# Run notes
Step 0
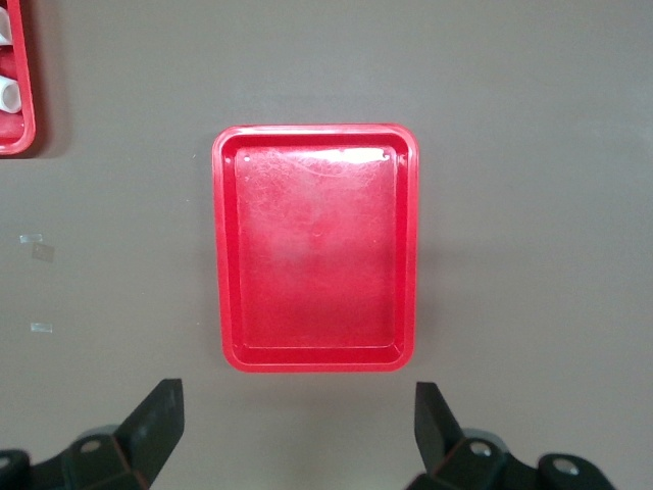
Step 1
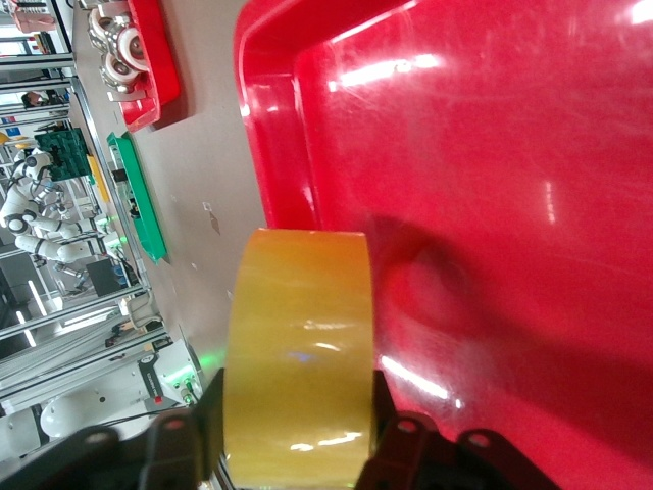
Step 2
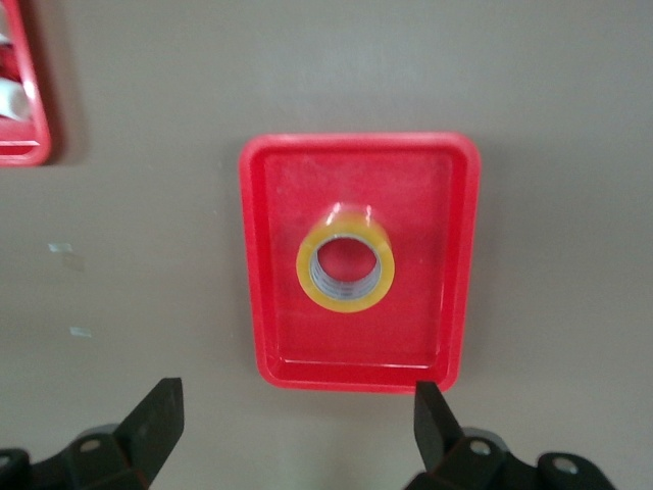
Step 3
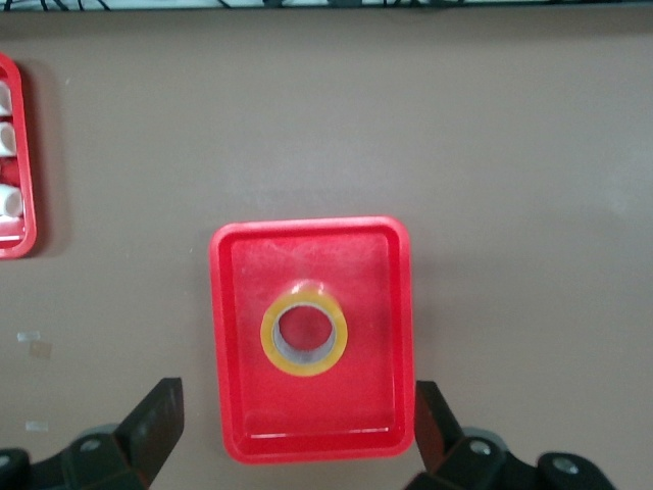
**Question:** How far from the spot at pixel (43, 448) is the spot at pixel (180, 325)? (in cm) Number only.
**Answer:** 27.0

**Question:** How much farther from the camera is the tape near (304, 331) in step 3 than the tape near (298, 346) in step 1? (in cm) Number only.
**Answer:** 42.8

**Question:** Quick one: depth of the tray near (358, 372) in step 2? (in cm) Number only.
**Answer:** 53.6

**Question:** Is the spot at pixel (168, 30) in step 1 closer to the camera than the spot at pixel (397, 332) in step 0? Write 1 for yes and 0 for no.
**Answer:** 1

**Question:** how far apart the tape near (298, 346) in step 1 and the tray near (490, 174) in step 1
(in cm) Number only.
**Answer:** 9.2

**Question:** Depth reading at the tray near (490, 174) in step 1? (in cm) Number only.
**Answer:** 14.4

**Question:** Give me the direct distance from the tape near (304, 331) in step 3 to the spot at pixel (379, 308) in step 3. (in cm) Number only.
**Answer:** 10.9

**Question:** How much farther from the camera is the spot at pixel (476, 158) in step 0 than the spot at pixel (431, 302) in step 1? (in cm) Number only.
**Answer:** 33.6

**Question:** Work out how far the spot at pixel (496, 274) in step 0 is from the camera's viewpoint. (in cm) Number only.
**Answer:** 55.4

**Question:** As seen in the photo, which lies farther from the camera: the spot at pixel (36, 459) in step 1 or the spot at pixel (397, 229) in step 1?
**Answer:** spot at pixel (397, 229) in step 1

